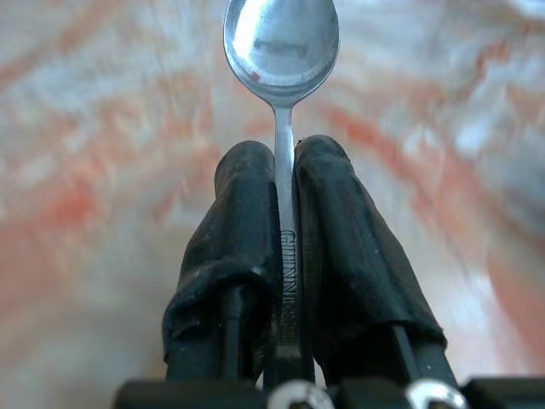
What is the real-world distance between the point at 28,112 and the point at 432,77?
1.002 ft

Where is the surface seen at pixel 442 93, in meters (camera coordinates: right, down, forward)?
(0.134, -0.082, 0.262)

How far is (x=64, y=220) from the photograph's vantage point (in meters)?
0.159

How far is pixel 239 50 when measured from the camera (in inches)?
4.44

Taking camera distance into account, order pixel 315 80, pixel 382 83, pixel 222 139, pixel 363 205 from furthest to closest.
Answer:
pixel 382 83, pixel 222 139, pixel 315 80, pixel 363 205

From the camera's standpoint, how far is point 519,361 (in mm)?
117

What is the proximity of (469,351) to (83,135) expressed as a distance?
227 millimetres

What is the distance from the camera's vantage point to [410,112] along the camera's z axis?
0.782ft

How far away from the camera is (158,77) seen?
0.265m

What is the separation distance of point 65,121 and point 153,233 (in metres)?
0.121

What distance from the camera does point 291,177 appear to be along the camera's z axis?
93 millimetres

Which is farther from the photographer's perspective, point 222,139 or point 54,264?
point 222,139

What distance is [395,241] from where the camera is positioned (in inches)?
2.58

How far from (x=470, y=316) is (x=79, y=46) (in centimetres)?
35.4

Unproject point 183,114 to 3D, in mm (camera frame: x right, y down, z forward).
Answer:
(-58, -57, 228)

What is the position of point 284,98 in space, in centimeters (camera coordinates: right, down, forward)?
(0.5, -3.3, 11.2)

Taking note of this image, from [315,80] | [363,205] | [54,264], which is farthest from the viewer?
[54,264]

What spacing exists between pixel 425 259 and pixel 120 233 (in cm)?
13.8

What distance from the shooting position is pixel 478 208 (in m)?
0.173

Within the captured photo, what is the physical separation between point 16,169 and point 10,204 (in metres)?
0.028

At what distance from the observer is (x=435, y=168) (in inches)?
7.69

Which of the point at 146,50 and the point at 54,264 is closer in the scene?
the point at 54,264

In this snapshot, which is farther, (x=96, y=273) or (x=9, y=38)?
(x=9, y=38)
